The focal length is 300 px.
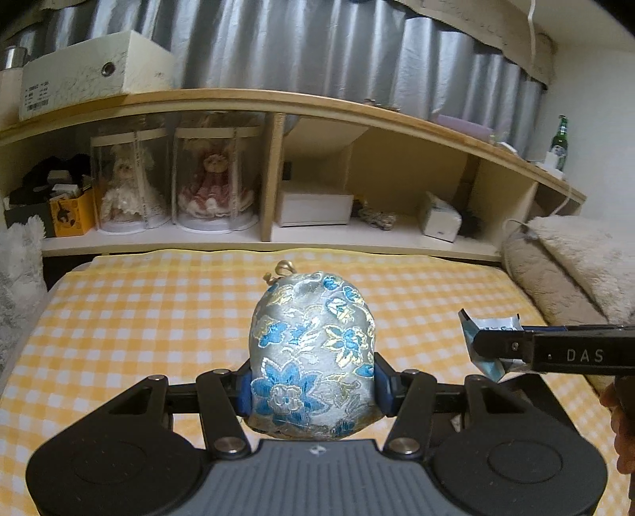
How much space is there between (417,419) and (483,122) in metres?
1.106

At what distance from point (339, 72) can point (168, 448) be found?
2.927 ft

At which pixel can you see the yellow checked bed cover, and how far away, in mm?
(158, 317), 385 mm

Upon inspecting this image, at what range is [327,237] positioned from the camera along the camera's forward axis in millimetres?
631

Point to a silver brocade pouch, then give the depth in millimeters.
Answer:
(313, 353), 118 millimeters

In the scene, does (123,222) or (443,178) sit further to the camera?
(443,178)

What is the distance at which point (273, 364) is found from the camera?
0.116m

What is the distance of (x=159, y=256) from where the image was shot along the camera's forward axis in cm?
49.8

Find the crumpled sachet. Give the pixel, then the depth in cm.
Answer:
(491, 367), 15.6 cm

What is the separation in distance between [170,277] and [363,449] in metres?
0.478

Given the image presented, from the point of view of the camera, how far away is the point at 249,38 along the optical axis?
540 mm

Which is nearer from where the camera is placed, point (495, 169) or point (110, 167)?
point (110, 167)

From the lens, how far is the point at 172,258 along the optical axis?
501mm

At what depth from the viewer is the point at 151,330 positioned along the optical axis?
1.189 feet

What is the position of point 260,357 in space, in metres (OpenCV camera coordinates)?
(-0.023, 0.028, 0.120)

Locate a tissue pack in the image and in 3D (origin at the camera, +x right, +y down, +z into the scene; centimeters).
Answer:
(438, 218), at (31.8, -18.4, 71.2)

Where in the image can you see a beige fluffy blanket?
(575, 261)

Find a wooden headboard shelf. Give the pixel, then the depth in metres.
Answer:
[277, 103], 0.417 metres

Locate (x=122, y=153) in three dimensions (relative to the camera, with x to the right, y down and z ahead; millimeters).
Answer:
(-398, -280, 464)

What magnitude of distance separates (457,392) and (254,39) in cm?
83.5

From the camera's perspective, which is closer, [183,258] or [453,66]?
[183,258]

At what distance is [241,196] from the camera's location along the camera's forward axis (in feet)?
1.868

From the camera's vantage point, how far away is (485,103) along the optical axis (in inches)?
29.81
